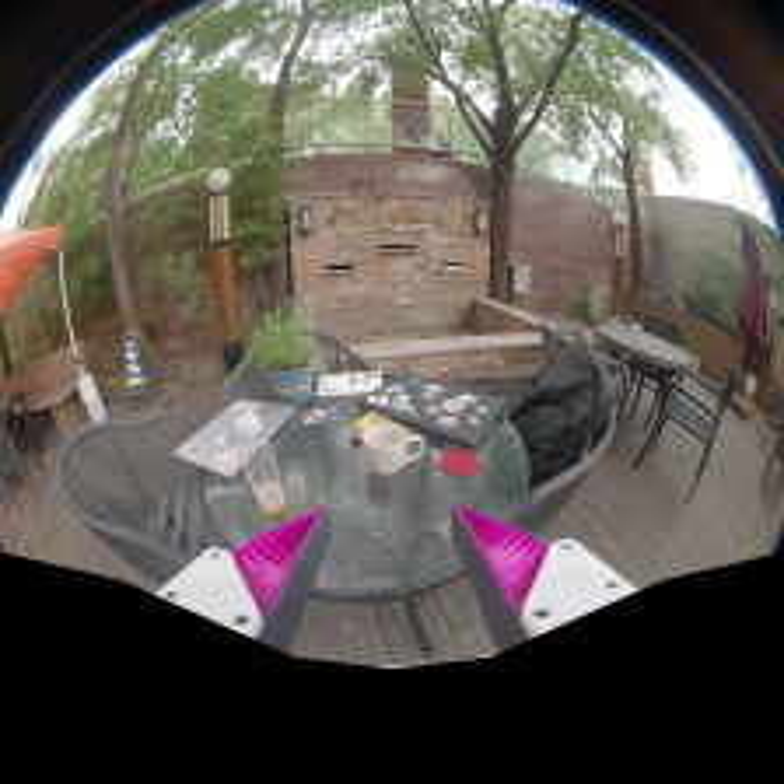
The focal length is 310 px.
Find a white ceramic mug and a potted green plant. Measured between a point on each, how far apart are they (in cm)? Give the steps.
White ceramic mug: at (393, 456), depth: about 60.2 cm
Potted green plant: at (281, 344), depth: about 87.2 cm
Gap across the image: about 43.2 cm
Depth gap = 87.2 - 60.2 = 27.0 cm
Straight-line distance = sqrt(gap across the image^2 + depth gap^2) = sqrt(43.2^2 + 27.0^2) = 50.9 cm
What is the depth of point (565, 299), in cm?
407.2
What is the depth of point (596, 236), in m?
3.670
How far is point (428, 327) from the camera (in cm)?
391.8
